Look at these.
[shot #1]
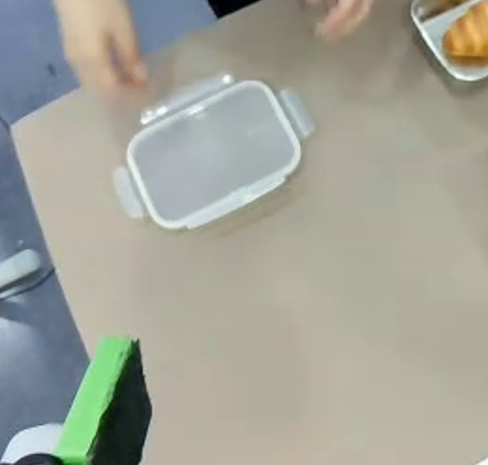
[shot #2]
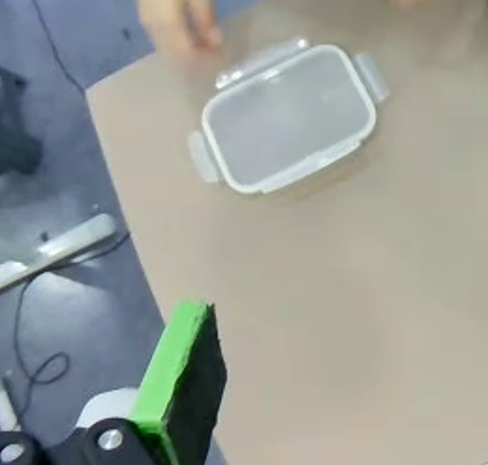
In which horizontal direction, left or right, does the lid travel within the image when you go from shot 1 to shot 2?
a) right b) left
a
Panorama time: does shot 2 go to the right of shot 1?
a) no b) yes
a
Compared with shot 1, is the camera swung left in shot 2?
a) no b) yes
b
